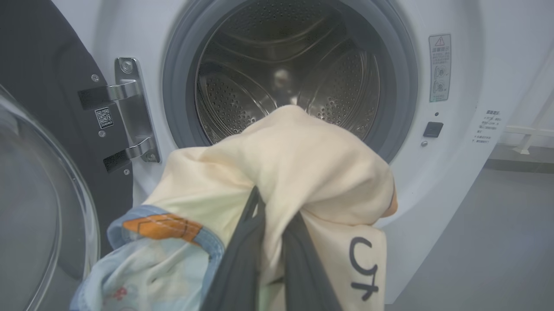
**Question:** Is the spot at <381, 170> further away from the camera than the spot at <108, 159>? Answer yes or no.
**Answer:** No

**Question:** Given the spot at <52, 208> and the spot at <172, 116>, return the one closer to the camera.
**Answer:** The spot at <52, 208>

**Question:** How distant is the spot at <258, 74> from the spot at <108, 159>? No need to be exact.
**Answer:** 17 in

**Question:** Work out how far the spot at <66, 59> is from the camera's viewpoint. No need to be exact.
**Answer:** 7 in

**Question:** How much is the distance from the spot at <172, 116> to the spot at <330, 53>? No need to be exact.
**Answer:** 17 in

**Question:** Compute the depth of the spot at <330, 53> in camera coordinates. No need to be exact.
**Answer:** 21 in

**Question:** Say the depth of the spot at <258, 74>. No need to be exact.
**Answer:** 22 in

